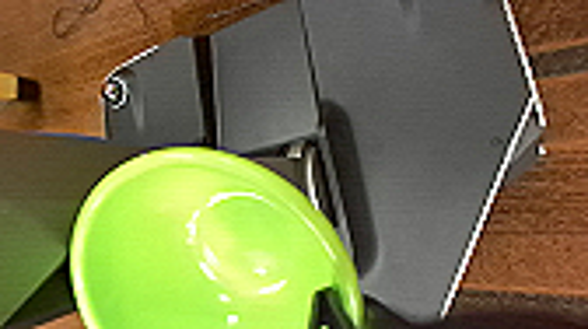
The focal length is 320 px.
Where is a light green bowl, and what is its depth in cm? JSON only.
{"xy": [208, 250], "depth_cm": 14.8}
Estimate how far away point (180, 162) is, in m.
0.111
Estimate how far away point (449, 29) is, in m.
0.366
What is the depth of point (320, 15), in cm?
43.0
